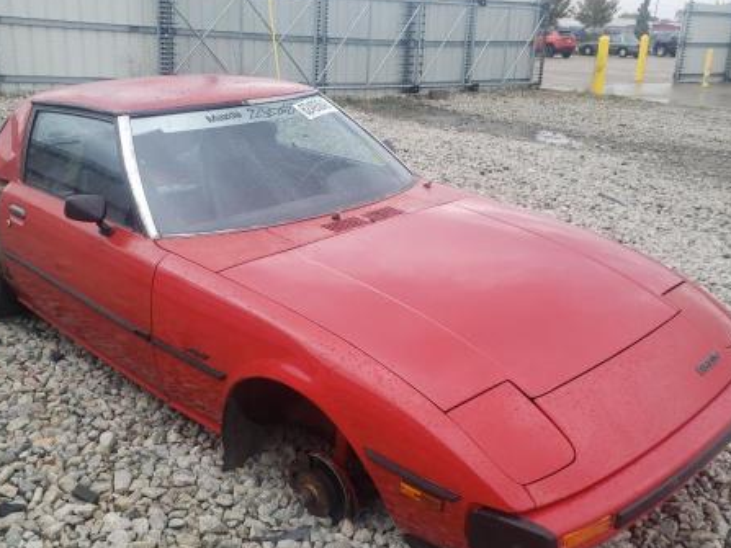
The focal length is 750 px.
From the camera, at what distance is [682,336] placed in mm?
2641

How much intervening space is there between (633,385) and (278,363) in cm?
111

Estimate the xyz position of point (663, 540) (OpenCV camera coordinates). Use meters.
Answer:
(1.04, 0.93, 2.61)

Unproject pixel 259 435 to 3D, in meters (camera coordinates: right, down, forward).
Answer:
(-0.40, 0.61, 2.80)

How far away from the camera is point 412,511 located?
2.15 m

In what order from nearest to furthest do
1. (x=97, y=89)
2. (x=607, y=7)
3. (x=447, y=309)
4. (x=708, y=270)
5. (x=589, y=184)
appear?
(x=447, y=309) → (x=97, y=89) → (x=708, y=270) → (x=589, y=184) → (x=607, y=7)

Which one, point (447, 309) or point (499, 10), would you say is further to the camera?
point (499, 10)

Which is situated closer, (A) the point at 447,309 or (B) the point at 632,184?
(A) the point at 447,309

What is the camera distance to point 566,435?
210 centimetres

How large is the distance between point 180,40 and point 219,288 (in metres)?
12.8

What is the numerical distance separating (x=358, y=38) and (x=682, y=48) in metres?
10.8

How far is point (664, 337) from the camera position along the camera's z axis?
8.50 ft

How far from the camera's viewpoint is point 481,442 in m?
2.03

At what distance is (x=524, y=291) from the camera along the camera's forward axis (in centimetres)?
266

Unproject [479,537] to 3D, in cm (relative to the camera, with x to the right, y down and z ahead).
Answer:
(31, 71, 199)

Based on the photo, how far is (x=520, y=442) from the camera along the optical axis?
2056 millimetres

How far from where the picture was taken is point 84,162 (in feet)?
11.2

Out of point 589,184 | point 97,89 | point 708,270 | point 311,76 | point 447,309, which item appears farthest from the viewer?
point 311,76

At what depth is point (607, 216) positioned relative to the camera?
7020 mm

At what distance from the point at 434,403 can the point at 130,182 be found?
1.71 meters

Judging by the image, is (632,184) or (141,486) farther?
(632,184)

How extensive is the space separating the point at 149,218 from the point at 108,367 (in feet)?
3.76

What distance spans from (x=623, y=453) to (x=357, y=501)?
94cm
